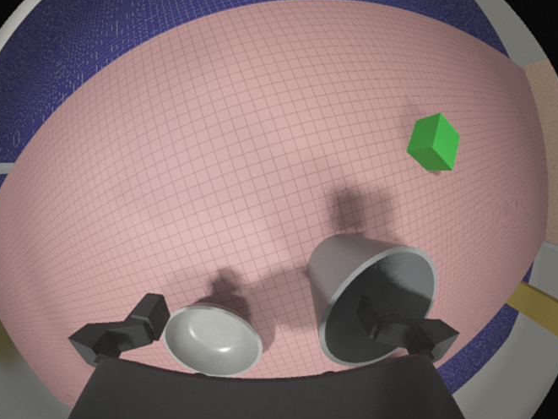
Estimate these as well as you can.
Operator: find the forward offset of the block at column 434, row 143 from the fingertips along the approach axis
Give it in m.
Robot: Around 0.049 m.
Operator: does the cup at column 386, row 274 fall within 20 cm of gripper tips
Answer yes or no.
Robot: Yes.
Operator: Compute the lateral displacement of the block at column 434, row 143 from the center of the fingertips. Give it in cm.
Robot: Right by 13.5 cm.
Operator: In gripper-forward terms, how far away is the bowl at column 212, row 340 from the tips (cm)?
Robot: Around 4.8 cm.
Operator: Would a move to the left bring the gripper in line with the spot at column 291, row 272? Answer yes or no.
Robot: No.
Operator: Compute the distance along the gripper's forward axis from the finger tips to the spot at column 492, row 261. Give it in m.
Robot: Around 0.070 m.
